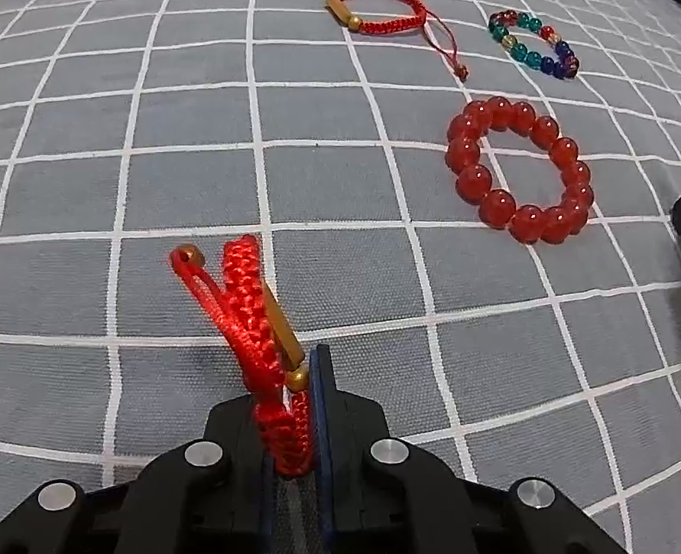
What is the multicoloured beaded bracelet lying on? A grey checked cloth.
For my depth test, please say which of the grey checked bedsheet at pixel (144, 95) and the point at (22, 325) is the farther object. the grey checked bedsheet at pixel (144, 95)
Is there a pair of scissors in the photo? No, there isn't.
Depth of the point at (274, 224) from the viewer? about 15.3 cm
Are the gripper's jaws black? Yes, the gripper's jaws are black.
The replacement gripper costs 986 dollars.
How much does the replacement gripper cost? The replacement gripper costs 986 dollars.
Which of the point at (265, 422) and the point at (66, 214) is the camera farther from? the point at (66, 214)
